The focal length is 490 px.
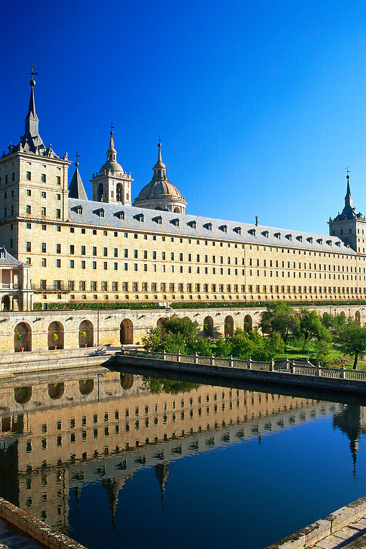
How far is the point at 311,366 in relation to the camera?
35.3 meters

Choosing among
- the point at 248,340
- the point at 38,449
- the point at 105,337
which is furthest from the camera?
the point at 105,337

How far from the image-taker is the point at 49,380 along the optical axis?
39.7m

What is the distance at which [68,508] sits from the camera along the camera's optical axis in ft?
51.4

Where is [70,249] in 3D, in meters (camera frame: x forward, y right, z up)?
(59.50, -13.63, 3.07)

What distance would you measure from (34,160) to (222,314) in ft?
105

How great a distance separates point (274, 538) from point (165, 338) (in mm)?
34743

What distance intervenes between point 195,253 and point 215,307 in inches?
434

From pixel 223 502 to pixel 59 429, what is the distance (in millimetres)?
11915

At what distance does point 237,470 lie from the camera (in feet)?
62.7

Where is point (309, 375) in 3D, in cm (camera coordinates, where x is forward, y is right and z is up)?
(3401, 867, -694)

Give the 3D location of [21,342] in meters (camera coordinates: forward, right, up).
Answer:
(49.59, -16.36, -6.87)

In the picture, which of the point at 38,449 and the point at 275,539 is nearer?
the point at 275,539

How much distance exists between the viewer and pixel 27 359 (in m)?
44.0

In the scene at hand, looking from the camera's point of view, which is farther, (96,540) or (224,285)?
(224,285)

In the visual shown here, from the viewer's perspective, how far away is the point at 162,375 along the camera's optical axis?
136 feet

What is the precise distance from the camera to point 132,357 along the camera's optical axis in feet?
153

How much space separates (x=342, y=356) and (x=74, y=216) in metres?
35.1

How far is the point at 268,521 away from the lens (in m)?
14.8

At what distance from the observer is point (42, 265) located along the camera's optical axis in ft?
185

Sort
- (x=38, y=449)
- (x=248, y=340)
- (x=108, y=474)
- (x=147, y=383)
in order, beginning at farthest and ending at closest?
(x=248, y=340), (x=147, y=383), (x=38, y=449), (x=108, y=474)

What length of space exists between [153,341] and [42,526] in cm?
3693

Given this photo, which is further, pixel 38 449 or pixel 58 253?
pixel 58 253
